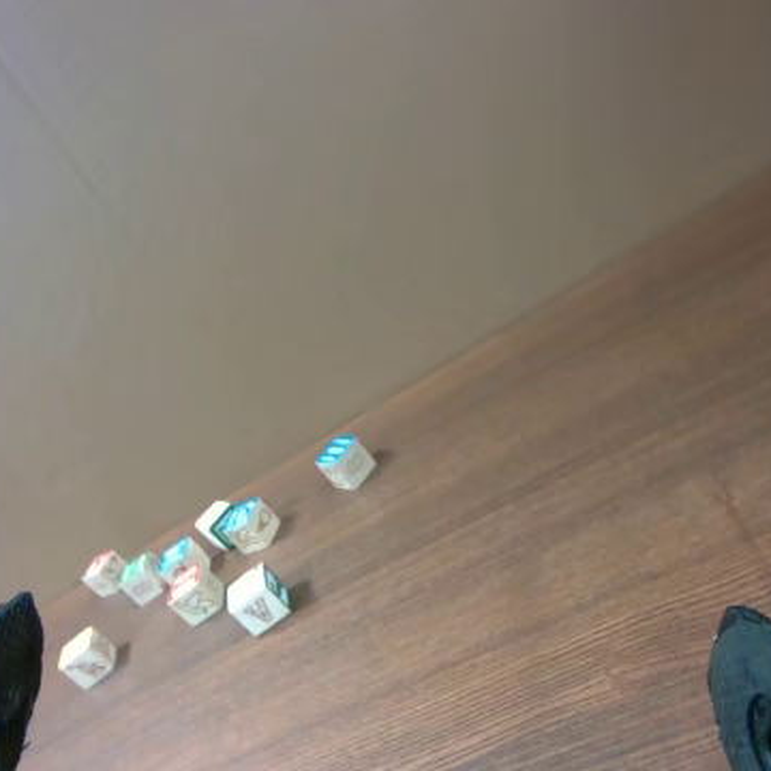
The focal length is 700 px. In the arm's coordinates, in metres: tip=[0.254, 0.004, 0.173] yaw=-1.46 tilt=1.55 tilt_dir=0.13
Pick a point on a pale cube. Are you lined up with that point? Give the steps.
Pale cube: pixel (258, 596)
Spot straight below the gripper: below the picture
Error right in the picture ≈ -0.207 m
Error up in the picture ≈ 0.277 m
Picture right, in the arm's axes = (cos(yaw), sin(yaw)) = (cos(-1.46), sin(-1.46)) = (0.111, -0.994)
Picture up, in the arm's axes = (-sin(yaw), cos(yaw)) = (0.994, 0.111)
Move = error right * picture right + error up * picture up = -0.207 * (0.111, -0.994) + 0.277 * (0.994, 0.111) = (0.252, 0.237) m
Target = tip + move = (0.254, 0.004) + (0.252, 0.237) = (0.506, 0.241) m
Distance to move = sqrt(0.252^2 + 0.237^2) = 0.346 m
Lined up (within 0.02 m)? 0.346 >= 0.02, so no
